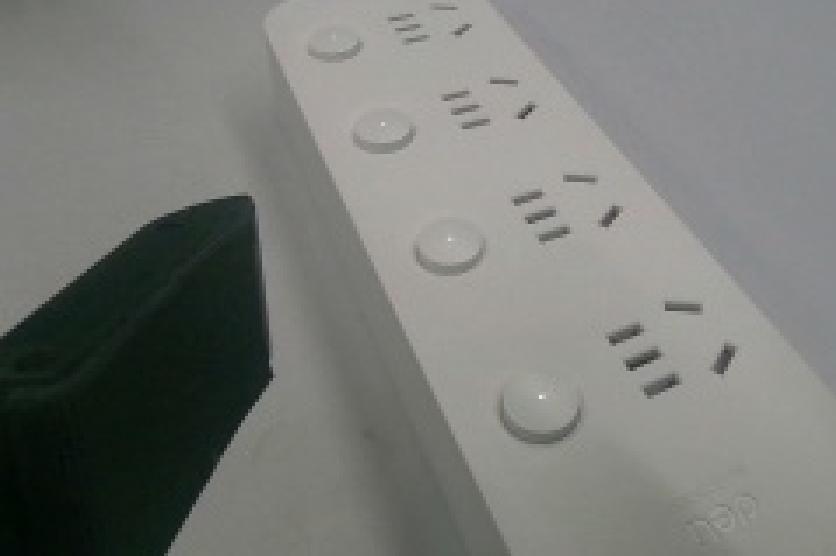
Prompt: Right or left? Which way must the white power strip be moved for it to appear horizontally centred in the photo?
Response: Left.

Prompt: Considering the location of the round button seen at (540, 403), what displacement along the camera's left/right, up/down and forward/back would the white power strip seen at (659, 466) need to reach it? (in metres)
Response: 0.020 m to the left, 0.009 m up, 0.006 m forward.

